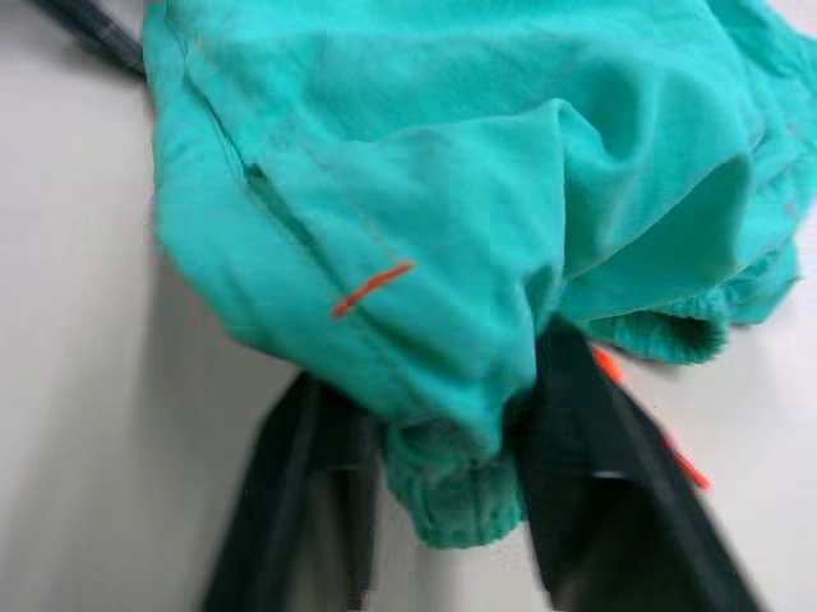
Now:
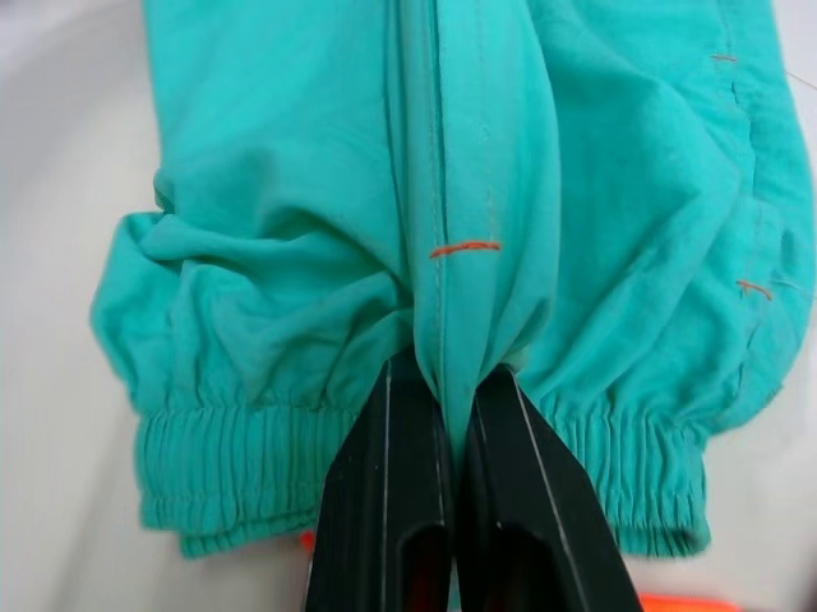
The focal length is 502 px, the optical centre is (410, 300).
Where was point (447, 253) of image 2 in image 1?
moved
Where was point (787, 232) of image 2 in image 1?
out of view
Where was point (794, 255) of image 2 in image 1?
out of view
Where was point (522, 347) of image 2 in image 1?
moved
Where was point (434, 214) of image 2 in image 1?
moved
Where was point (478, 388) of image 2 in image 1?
on the gripper
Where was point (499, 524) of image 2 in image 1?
on the gripper
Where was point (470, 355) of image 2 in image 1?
moved
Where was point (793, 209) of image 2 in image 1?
out of view
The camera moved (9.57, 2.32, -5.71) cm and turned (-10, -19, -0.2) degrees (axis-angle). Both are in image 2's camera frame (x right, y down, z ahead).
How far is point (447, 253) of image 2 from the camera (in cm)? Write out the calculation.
Match in image 1: it moved, so can't triangulate
Depth ≈ 6.9 cm
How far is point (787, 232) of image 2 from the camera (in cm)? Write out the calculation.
Match in image 1: out of view, so can't triangulate
Depth ≈ 13.2 cm
